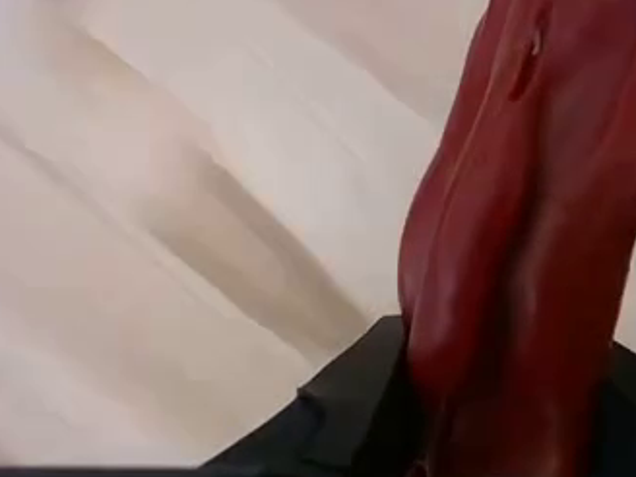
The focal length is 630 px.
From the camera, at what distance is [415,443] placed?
0.085 m

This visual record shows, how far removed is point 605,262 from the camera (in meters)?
0.072

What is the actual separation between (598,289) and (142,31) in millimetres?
187

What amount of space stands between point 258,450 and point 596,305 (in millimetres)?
43

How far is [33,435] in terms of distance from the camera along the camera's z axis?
22.1 cm

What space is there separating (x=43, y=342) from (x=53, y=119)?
0.073 m

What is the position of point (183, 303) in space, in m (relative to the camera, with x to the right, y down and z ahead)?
(-0.042, 0.021, 0.210)

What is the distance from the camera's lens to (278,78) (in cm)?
20.6

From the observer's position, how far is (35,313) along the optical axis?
0.223m

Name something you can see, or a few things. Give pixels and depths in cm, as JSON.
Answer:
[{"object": "long red pepper", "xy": [555, 173], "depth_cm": 7.2}]

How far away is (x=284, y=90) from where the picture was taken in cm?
20.6

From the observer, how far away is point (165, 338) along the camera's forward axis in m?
0.211

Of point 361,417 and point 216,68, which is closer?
point 361,417

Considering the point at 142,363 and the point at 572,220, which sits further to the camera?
the point at 142,363

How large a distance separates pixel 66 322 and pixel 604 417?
18.7cm

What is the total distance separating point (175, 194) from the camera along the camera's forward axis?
0.213 metres

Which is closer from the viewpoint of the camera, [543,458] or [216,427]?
[543,458]

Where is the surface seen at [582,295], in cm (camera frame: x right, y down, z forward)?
(3.2, 0.7, 7.2)
